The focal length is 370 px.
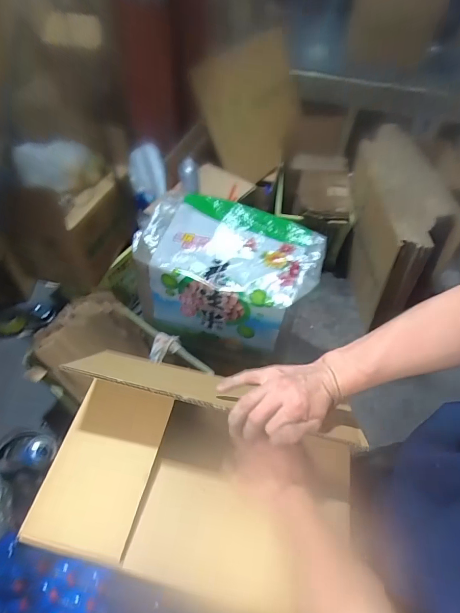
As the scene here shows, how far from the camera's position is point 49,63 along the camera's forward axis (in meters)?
1.18

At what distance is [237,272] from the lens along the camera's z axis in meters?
1.03

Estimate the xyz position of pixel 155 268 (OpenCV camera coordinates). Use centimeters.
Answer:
(-21.4, -10.9, 105.5)

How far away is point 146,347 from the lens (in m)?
1.27

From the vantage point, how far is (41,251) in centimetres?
119.7

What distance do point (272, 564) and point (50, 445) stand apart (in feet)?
1.95

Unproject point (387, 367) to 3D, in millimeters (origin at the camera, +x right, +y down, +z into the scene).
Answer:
(189, 73, 441)

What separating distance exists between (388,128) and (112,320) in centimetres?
142.1

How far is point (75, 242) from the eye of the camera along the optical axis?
3.820ft

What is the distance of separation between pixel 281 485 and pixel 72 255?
1.03m

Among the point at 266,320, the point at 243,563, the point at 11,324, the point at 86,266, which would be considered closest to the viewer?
the point at 243,563

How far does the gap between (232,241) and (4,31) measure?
94.8cm

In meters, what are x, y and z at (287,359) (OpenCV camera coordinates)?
(0.240, 0.221, 1.532)

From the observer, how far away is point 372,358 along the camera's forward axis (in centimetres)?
44.8

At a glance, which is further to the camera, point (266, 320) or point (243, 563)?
point (266, 320)

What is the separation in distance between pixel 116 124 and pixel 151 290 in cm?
67.8

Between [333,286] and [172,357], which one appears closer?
[172,357]

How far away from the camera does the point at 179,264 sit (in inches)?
40.74

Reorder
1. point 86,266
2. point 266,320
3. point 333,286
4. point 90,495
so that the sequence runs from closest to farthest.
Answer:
point 90,495 → point 266,320 → point 86,266 → point 333,286

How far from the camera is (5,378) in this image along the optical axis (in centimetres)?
140.5

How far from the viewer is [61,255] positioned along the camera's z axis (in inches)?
47.39

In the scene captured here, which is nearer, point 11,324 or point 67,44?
point 67,44

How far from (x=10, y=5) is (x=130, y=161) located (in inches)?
22.32
